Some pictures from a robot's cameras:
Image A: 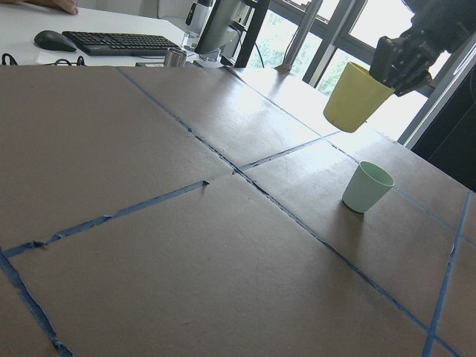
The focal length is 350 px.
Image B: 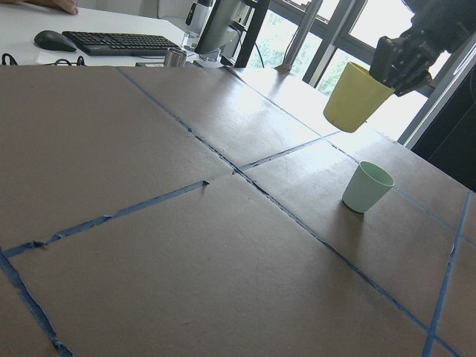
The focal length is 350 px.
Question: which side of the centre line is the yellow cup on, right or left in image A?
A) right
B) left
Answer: A

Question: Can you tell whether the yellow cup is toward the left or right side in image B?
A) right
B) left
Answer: A

